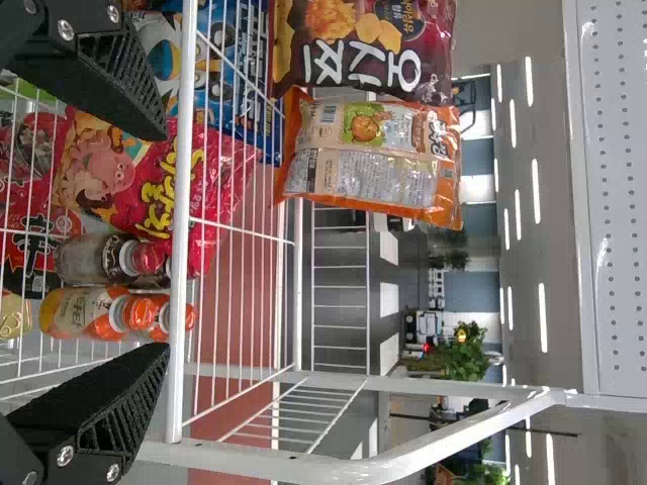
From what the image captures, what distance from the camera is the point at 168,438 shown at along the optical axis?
0.981ft

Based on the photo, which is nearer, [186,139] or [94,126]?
[186,139]

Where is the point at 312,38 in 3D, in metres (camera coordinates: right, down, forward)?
(-0.018, -0.239, 0.469)

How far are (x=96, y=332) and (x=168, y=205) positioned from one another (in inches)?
6.63

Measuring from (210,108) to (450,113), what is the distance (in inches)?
12.37

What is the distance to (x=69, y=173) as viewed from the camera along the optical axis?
0.483 meters

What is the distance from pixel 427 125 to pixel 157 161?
33.3 centimetres

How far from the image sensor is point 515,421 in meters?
0.383

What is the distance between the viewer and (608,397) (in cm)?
43.4

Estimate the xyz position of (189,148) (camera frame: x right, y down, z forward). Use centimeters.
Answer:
(-11.4, -7.6, 32.8)

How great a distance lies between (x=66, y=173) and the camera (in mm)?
483

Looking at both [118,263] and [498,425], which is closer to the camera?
[498,425]

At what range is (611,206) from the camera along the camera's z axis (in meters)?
0.449

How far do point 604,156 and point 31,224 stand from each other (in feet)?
2.377

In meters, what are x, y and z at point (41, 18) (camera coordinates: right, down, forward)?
(-0.070, -0.055, 0.097)

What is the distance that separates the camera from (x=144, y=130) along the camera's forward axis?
0.522 ft

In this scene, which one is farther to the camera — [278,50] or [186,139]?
[278,50]

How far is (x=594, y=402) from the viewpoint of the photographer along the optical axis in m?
0.437

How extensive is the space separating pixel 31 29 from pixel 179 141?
23.8cm

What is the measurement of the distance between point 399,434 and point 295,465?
711.9 centimetres

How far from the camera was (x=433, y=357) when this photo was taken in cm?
769.1
